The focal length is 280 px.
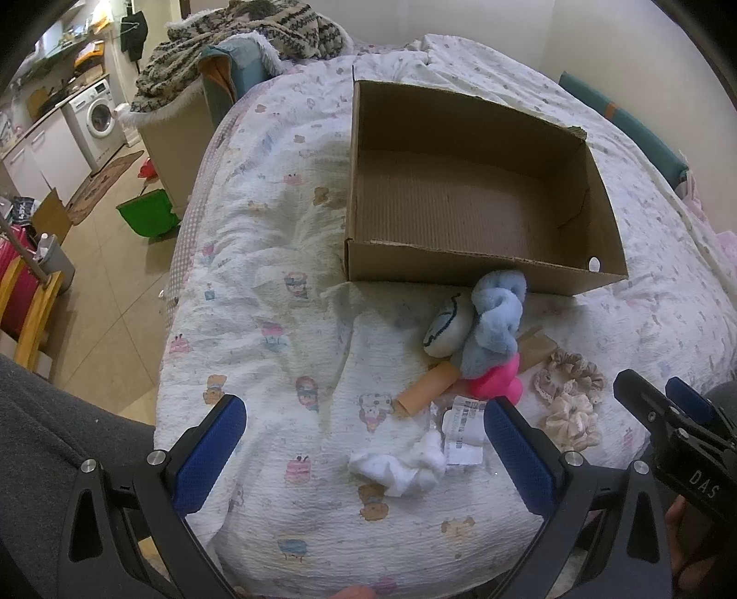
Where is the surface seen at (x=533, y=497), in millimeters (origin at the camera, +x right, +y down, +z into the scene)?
(50, 55, 61)

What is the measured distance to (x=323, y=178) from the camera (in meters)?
0.328

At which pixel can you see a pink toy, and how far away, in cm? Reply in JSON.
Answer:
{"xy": [498, 382], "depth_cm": 19.3}

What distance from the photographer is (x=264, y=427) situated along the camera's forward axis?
19.0cm

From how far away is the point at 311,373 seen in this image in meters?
0.217

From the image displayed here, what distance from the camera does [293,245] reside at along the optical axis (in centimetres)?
29.2

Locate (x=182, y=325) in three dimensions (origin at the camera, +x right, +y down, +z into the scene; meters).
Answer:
(-0.166, 0.010, 0.219)

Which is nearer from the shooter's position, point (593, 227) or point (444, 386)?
point (444, 386)

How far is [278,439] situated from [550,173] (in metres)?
0.446

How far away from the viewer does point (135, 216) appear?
2.560 feet

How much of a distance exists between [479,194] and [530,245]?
0.088 m

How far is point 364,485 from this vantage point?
16.9 cm

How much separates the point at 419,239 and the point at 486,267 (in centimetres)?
9.9

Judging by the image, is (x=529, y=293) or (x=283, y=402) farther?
(x=529, y=293)

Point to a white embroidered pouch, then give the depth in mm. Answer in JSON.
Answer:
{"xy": [444, 327], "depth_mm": 207}

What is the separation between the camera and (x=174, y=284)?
309 mm

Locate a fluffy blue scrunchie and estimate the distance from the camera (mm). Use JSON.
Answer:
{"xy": [495, 322], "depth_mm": 173}

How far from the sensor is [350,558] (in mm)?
135

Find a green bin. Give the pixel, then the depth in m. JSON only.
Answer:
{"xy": [147, 216], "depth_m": 0.806}

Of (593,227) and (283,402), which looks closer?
(283,402)

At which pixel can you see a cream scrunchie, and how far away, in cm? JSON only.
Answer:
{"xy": [571, 419], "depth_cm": 16.9}

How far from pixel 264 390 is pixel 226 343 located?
54 mm

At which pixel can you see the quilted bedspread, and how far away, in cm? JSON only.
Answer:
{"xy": [276, 300], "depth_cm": 24.2}
